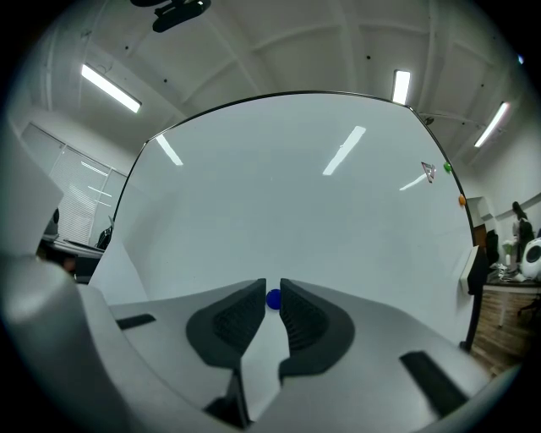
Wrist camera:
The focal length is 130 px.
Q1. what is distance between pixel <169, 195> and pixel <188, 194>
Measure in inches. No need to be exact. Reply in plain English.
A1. The vector from pixel <169, 195> to pixel <188, 194> has a length of 3 inches.

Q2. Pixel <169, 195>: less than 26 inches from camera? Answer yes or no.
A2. yes

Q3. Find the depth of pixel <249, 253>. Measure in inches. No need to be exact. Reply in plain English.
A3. Pixel <249, 253> has a depth from the camera of 8 inches.

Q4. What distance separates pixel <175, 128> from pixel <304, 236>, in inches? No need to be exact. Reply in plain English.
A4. The Euclidean distance from pixel <175, 128> to pixel <304, 236> measures 26 inches.

